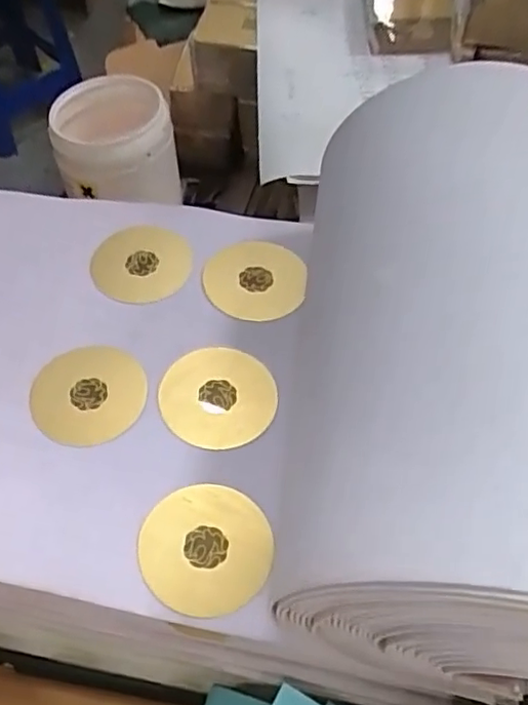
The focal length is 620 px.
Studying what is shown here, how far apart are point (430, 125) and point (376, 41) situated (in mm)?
194

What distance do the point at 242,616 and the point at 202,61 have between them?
442 millimetres

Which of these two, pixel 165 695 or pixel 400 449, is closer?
pixel 165 695

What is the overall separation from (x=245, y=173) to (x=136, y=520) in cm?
41.1

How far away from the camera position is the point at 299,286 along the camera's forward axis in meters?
0.363

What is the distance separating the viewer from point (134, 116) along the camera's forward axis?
0.512 m

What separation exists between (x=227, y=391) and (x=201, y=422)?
0.021m

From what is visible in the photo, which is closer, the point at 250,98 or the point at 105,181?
the point at 105,181

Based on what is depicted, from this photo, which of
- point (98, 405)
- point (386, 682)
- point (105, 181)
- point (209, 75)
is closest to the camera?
point (386, 682)

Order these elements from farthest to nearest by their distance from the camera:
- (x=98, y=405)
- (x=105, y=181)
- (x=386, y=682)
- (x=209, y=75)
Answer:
(x=209, y=75)
(x=105, y=181)
(x=98, y=405)
(x=386, y=682)

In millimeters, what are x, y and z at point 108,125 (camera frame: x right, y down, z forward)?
(-128, -182, 519)

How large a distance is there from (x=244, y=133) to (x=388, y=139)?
0.249m

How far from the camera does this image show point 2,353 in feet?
1.104

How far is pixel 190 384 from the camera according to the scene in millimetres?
320

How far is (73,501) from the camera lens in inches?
11.01

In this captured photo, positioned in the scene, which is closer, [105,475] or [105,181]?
[105,475]

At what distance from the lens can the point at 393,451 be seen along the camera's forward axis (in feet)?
1.737

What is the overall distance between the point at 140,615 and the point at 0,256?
24.7cm

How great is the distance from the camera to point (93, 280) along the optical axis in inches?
14.41

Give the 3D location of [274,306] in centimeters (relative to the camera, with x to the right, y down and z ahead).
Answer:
(0.5, -2.5, 35.9)

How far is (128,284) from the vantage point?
0.364 metres

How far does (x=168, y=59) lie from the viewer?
702 mm

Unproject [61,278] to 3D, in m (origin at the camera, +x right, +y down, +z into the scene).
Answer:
(-0.122, -0.043, 0.368)
